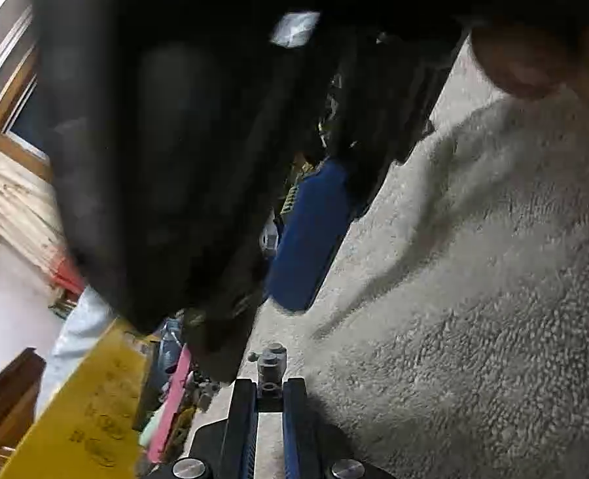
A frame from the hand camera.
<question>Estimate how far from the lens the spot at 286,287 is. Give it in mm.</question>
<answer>138</answer>
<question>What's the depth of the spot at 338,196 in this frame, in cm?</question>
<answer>11.8</answer>
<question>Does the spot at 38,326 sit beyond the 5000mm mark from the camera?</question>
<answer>No</answer>
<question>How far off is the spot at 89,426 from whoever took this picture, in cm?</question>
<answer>25.2</answer>
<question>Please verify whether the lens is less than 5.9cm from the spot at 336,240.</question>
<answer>No</answer>
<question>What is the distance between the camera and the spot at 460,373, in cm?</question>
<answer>7.7</answer>
